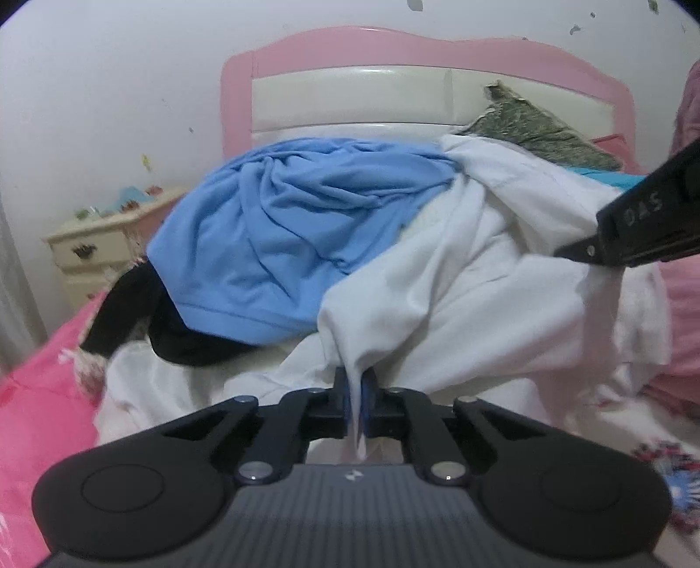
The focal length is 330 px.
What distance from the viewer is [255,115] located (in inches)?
36.22

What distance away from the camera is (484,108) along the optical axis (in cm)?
82.8

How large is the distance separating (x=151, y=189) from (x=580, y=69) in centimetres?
165.6

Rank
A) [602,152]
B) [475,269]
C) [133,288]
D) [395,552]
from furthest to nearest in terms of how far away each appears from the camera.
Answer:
[602,152]
[133,288]
[475,269]
[395,552]

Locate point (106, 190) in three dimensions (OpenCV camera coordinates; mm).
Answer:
(-1127, -478, 1107)

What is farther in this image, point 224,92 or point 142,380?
point 224,92

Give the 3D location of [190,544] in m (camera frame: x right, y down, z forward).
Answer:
(-0.026, 0.040, 0.036)

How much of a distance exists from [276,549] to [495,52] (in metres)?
1.201

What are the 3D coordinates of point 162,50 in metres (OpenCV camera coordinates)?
(-0.740, -0.950, 0.821)

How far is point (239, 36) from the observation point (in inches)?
32.30

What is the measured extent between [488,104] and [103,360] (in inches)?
43.15

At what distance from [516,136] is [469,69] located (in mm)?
305

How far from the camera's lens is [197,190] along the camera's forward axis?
19.9 cm

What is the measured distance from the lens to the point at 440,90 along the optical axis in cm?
83.0

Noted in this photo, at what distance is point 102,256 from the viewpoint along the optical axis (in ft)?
2.758

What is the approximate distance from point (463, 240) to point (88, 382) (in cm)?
35.3

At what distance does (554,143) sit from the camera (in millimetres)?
703

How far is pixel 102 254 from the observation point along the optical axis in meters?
0.837

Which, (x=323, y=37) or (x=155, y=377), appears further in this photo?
(x=323, y=37)

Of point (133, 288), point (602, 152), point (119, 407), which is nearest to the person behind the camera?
point (119, 407)

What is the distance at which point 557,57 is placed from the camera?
2.377 feet

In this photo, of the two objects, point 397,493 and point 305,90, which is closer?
point 397,493

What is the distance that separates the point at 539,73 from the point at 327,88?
2.329 ft
